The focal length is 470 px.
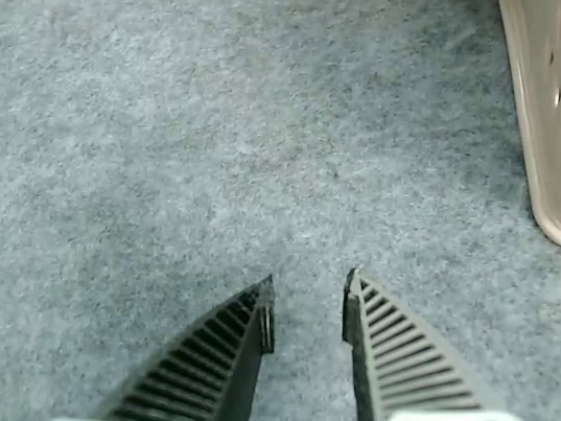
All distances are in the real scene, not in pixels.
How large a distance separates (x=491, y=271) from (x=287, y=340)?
0.243 feet

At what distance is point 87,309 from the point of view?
19.0cm

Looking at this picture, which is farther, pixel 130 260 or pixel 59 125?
pixel 59 125

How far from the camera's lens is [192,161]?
212 millimetres

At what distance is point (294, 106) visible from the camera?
0.213 m

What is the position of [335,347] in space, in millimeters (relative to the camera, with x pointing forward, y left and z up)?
(159, -19, -47)

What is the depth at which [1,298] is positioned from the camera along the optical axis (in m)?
0.202

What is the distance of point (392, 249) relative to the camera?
171 millimetres

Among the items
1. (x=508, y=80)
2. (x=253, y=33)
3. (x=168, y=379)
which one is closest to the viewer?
(x=168, y=379)

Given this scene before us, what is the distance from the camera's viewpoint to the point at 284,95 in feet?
0.711

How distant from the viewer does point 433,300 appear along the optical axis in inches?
6.29

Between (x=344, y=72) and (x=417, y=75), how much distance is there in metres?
0.032

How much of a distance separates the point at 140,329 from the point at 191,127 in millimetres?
93

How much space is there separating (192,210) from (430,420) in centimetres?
14.2

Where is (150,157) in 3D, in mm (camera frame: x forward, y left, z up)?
(219, 59, 24)

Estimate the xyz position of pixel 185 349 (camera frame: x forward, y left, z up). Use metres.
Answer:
(0.101, 0.020, -0.030)

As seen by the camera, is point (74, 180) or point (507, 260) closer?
point (507, 260)

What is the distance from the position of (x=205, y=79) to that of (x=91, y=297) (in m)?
0.113

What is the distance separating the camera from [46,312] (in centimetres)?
19.3

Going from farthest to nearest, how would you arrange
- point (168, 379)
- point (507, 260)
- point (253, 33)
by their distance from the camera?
point (253, 33) → point (507, 260) → point (168, 379)

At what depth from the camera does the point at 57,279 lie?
0.654 ft

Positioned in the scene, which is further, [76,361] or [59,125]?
[59,125]

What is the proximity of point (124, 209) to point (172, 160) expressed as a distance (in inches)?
1.18
